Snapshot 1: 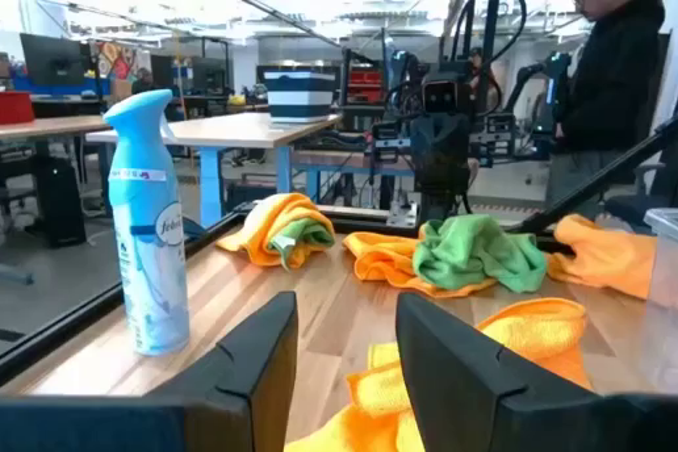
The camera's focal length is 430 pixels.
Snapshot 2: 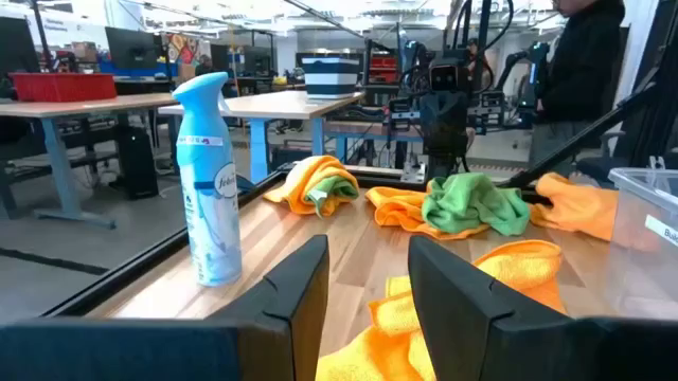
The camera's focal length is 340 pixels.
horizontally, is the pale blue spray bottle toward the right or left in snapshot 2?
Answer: Left.
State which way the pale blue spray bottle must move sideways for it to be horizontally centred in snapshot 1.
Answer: Right.
